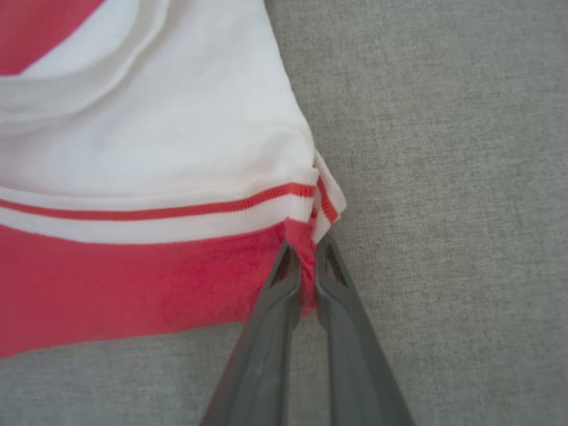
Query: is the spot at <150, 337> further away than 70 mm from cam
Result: Yes
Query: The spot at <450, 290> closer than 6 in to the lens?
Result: Yes
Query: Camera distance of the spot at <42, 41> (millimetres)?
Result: 136 mm
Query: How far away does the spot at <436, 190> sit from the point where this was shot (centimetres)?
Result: 10.0 cm
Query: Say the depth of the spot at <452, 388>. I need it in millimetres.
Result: 86 mm
